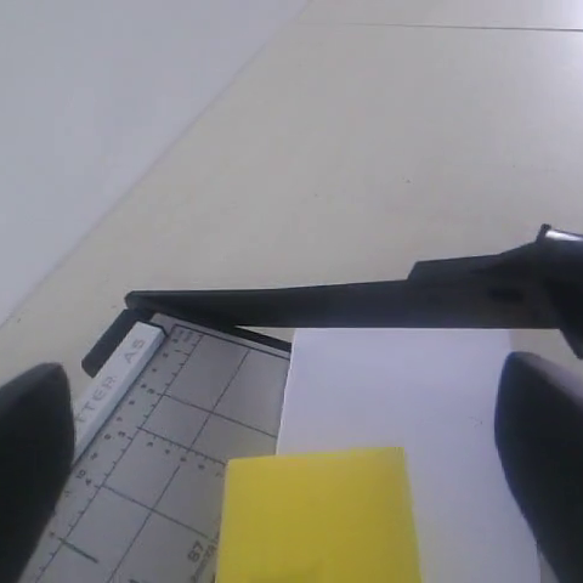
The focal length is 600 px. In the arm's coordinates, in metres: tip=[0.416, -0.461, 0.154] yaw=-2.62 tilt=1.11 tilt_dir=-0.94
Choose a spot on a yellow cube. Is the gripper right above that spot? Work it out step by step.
Yellow cube: at (318, 516)
Going straight down, the gripper lands at: (348, 557)
Error right in the picture ≈ -0.009 m
Error up in the picture ≈ 0.013 m
Picture right, in the arm's axes = (cos(yaw), sin(yaw)) = (cos(-2.62), sin(-2.62)) = (-0.867, -0.498)
Picture up, in the arm's axes = (-sin(yaw), cos(yaw)) = (0.498, -0.867)
Move = error right × picture right + error up × picture up = -0.009 × (-0.867, -0.498) + 0.013 × (0.498, -0.867) = (0.014, -0.007) m
Target = tip + move = (0.416, -0.461) + (0.014, -0.007) = (0.430, -0.468) m
Distance to move = √(0.014² + (-0.007)²) = 0.016 m
Lined up (within 0.02 m)? 0.016 < 0.02, so yes
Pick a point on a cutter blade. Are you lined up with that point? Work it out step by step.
Cutter blade: at (337, 305)
Going straight down, the gripper lands at: (348, 557)
Error right in the picture ≈ 0.001 m
Error up in the picture ≈ 0.108 m
Picture right, in the arm's axes = (cos(yaw), sin(yaw)) = (cos(-2.62), sin(-2.62)) = (-0.867, -0.498)
Picture up, in the arm's axes = (-sin(yaw), cos(yaw)) = (0.498, -0.867)
Move = error right × picture right + error up × picture up = 0.001 × (-0.867, -0.498) + 0.108 × (0.498, -0.867) = (0.053, -0.094) m
Target = tip + move = (0.416, -0.461) + (0.053, -0.094) = (0.469, -0.555) m
Distance to move = √(0.053² + (-0.094)²) = 0.108 m
Lined up (within 0.02 m)? 0.108 ≥ 0.02, so no
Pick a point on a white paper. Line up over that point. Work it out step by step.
White paper: at (397, 402)
Going straight down, the gripper lands at: (348, 557)
Error right in the picture ≈ 0.020 m
Error up in the picture ≈ 0.082 m
Picture right, in the arm's axes = (cos(yaw), sin(yaw)) = (cos(-2.62), sin(-2.62)) = (-0.867, -0.498)
Picture up, in the arm's axes = (-sin(yaw), cos(yaw)) = (0.498, -0.867)
Move = error right × picture right + error up × picture up = 0.020 × (-0.867, -0.498) + 0.082 × (0.498, -0.867) = (0.023, -0.081) m
Target = tip + move = (0.416, -0.461) + (0.023, -0.081) = (0.439, -0.542) m
Distance to move = √(0.023² + (-0.081)²) = 0.084 m
Lined up to begin with (within 0.02 m)? 0.084 ≥ 0.02, so no
